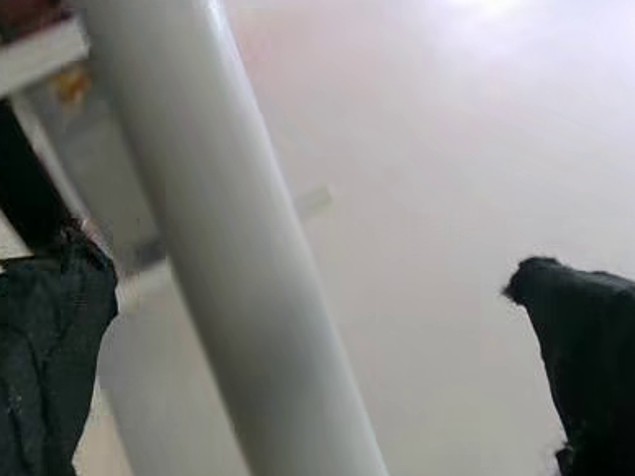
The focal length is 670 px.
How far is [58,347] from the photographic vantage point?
7.8cm

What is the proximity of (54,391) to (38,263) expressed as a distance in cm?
1.8

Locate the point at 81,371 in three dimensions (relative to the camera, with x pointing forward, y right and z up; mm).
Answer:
(86, -30, -17)

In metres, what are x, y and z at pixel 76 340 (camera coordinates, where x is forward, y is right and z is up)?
(0.084, -0.031, -0.013)

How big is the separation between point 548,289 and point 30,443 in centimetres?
7.2

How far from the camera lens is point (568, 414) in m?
0.094

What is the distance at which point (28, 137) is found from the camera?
790 millimetres

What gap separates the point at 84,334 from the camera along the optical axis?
89 millimetres

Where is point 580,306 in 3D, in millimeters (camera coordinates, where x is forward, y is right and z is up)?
(92, 35, -9)

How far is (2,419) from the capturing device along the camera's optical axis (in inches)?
2.58

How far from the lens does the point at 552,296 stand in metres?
0.099

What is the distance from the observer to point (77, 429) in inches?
3.29

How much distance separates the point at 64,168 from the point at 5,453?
806mm

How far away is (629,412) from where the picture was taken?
0.267 ft

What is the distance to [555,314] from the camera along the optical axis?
98 millimetres
